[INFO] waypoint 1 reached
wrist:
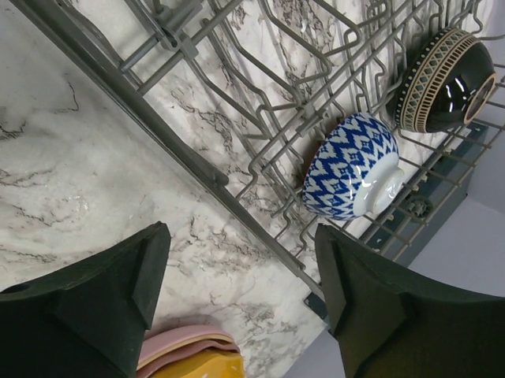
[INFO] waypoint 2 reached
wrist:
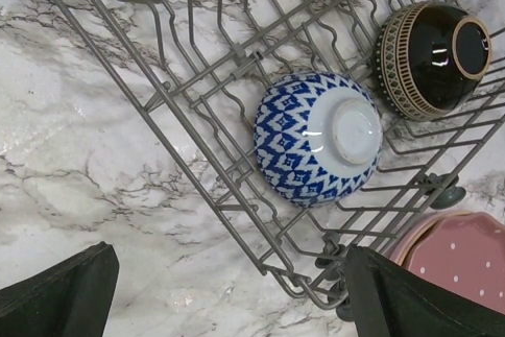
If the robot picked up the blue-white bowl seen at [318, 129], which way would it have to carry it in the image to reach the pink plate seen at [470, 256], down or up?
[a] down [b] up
[a]
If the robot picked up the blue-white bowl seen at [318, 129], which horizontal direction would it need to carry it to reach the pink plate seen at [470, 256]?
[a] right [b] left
[a]
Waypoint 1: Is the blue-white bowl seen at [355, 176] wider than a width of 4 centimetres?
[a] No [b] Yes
[b]
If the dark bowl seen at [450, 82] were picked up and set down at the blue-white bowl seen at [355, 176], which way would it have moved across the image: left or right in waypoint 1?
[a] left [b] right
[a]
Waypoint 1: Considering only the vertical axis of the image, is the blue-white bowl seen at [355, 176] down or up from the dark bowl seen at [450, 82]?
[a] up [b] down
[b]
